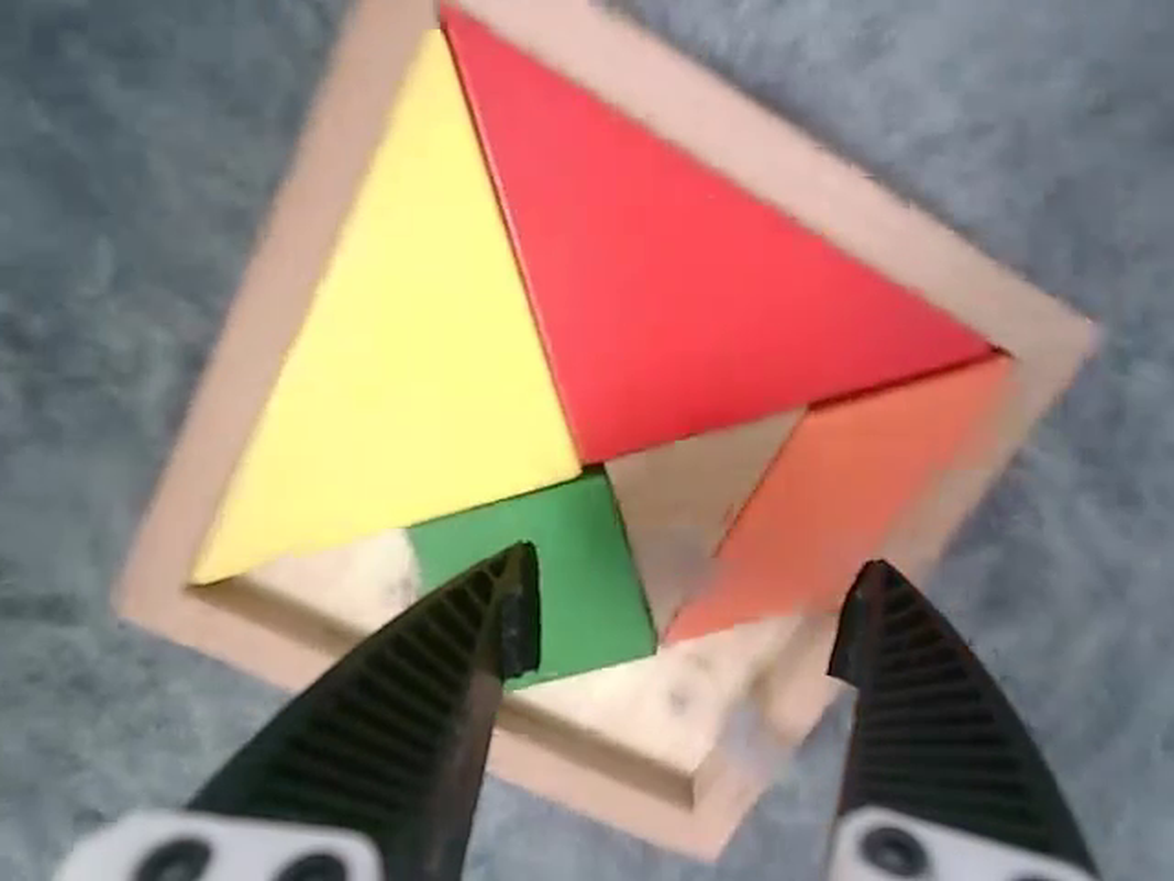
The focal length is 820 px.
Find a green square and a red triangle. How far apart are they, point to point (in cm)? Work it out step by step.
Green square: at (597, 624), depth ≈ 14.5 cm
Red triangle: at (694, 312), depth ≈ 12.7 cm
Difference in the image plane ≈ 5.4 cm
Depth difference = 14.5 − 12.7 = 1.8 cm
Total distance = √(difference in the image plane² + depth difference²) = √(5.4² + 1.8²) = 5.7 cm
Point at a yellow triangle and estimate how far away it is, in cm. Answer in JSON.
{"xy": [413, 412], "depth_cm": 13.1}
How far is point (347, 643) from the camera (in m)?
0.151
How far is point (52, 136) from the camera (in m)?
0.124
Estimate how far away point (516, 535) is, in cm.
13.9
